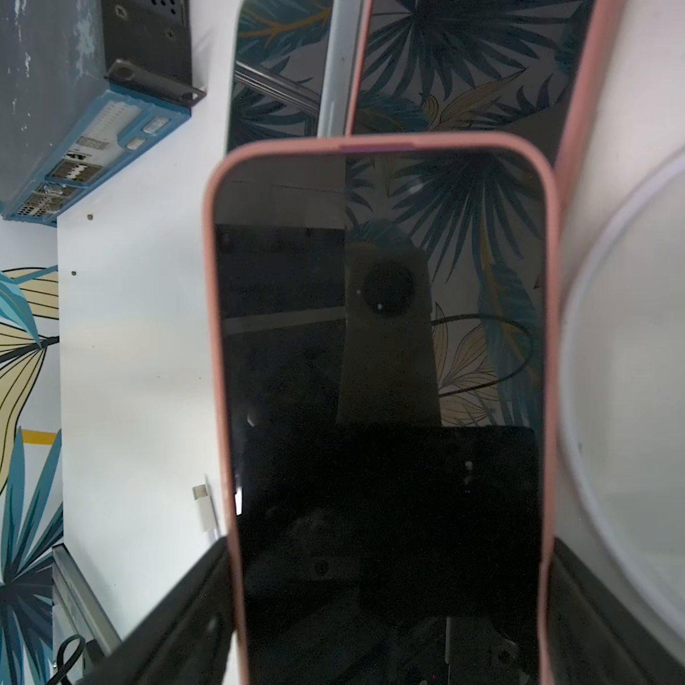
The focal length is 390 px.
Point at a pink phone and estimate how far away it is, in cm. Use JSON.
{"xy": [352, 272], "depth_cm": 8.1}
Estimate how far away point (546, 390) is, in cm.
8.3
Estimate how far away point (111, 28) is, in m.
0.20
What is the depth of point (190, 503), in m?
0.24
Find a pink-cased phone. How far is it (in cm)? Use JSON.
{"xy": [405, 141], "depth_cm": 8.0}
